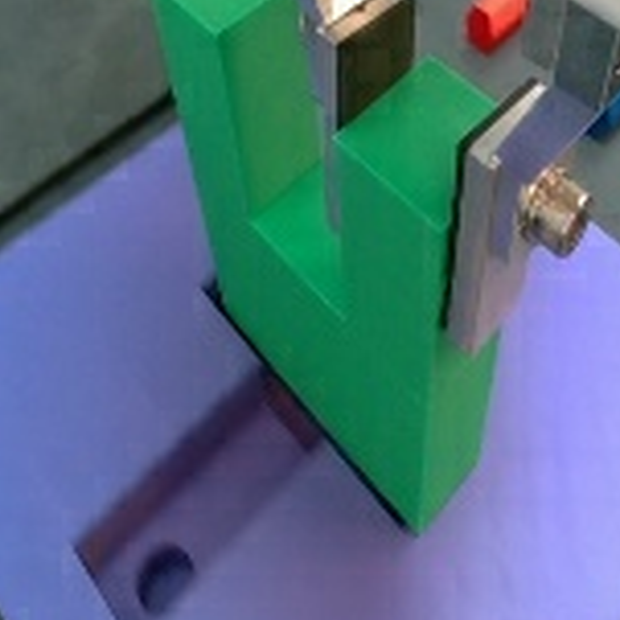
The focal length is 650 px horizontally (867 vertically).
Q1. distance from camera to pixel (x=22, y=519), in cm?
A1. Looks like 20.4 cm.

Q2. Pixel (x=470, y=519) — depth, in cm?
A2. Around 19.6 cm.

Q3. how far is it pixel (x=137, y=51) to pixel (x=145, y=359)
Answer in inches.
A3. About 7.3 in apart.

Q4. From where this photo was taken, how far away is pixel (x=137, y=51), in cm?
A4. The camera is 37.1 cm from pixel (x=137, y=51).

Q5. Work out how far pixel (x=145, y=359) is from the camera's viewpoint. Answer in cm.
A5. About 23.1 cm from the camera.

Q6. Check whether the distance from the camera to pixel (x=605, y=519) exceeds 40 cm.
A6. No.

